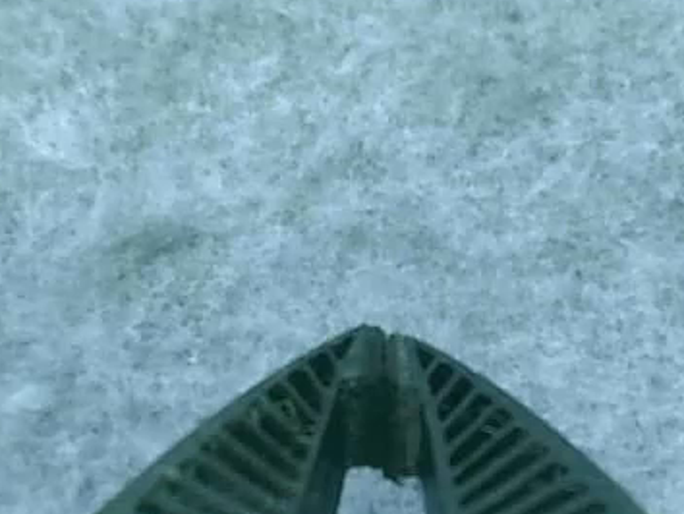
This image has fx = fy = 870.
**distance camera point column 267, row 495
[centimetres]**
9.6

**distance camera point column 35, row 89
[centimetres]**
14.5

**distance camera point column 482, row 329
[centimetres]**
13.4

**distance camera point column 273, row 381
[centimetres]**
11.3

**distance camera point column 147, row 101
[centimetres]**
14.3

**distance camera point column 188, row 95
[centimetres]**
14.2

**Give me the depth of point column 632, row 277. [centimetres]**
13.2

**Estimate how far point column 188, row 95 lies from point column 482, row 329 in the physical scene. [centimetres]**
6.0

